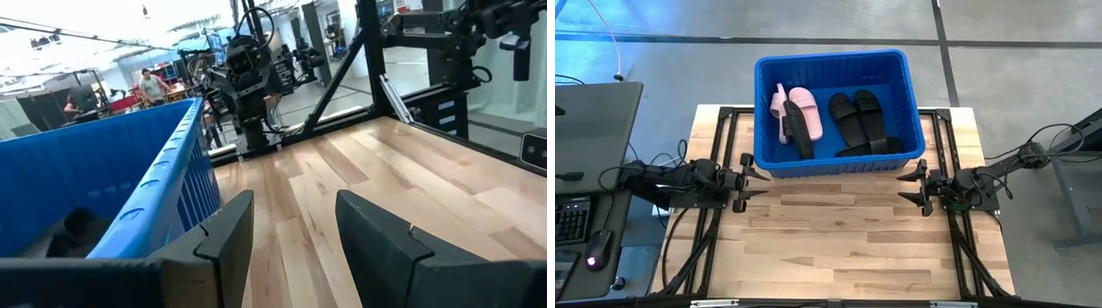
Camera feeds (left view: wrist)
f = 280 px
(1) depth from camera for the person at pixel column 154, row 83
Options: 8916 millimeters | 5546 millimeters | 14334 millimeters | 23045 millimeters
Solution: 5546 millimeters
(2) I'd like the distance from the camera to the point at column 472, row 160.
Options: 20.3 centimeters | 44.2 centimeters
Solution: 44.2 centimeters
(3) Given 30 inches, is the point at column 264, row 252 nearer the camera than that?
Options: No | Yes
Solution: Yes
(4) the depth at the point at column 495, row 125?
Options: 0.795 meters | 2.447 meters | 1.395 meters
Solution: 2.447 meters
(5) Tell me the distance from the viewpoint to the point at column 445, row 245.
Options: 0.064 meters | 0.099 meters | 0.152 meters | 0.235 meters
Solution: 0.064 meters
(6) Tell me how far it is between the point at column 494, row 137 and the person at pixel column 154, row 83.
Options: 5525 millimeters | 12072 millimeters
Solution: 5525 millimeters
